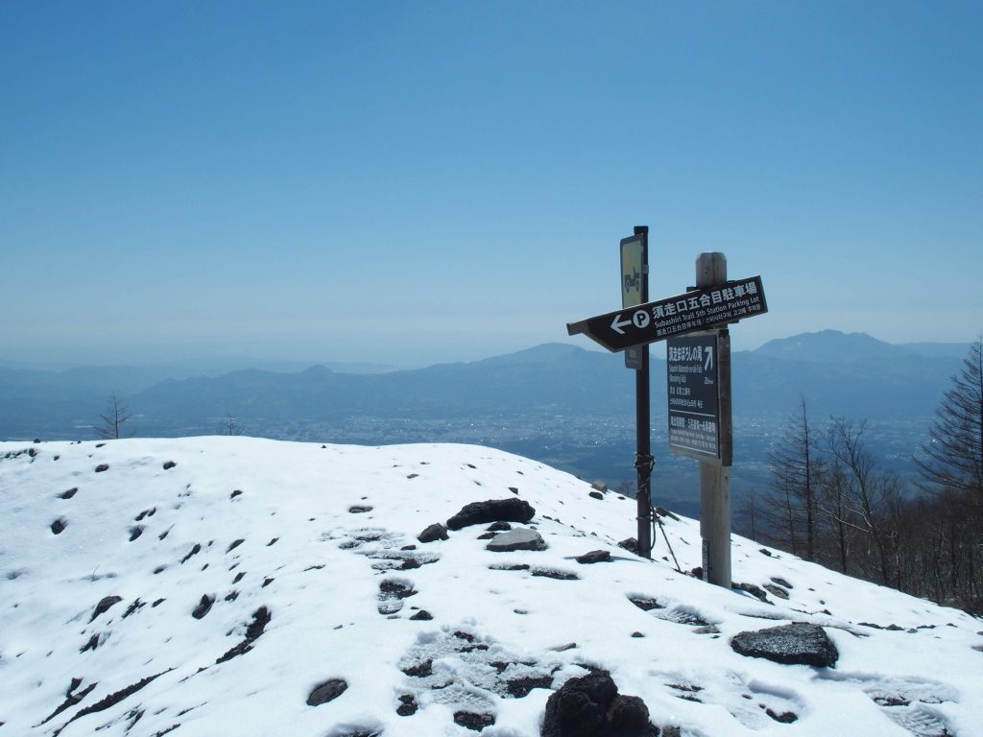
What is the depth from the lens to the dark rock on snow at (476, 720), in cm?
510.2
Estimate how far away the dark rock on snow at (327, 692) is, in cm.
564.1
